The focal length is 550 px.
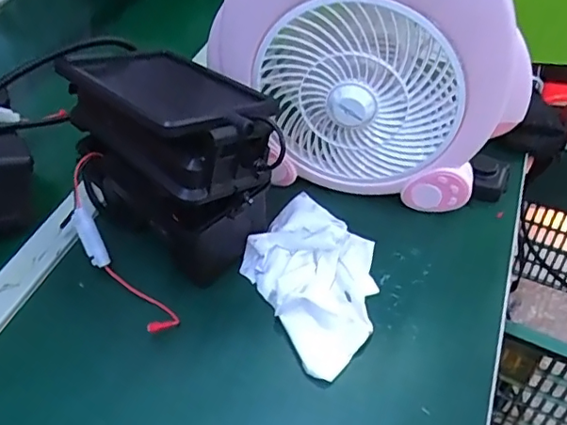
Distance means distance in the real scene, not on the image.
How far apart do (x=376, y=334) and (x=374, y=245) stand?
3.67 inches

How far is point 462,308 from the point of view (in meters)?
0.477

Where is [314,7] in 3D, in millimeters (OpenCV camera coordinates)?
(25, -164, 442)

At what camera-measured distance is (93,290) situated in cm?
50.1

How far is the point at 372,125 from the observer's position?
49.0cm

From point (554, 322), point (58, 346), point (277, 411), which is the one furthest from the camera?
point (554, 322)

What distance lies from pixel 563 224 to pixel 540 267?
13.3cm

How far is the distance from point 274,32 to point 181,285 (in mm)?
237

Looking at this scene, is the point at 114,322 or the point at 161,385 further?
the point at 114,322

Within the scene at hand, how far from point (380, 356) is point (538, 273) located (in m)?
0.900

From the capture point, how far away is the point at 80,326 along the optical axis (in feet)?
1.564

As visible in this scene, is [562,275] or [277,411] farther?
[562,275]

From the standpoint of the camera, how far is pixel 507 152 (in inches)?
23.63

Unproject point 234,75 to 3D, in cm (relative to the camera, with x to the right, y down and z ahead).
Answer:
(-4.6, -12.8, 51.6)

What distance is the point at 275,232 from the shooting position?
51.0cm

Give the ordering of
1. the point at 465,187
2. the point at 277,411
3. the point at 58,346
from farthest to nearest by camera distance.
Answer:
the point at 465,187, the point at 58,346, the point at 277,411

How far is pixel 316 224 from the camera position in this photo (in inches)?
21.00

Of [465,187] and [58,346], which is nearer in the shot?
[58,346]

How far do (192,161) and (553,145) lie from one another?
40.1cm

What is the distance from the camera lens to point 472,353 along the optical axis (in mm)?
448

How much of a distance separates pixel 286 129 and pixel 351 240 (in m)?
0.124

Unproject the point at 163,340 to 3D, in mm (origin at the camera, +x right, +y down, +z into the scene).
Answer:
(-102, 109, 468)

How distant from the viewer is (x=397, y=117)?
479 mm
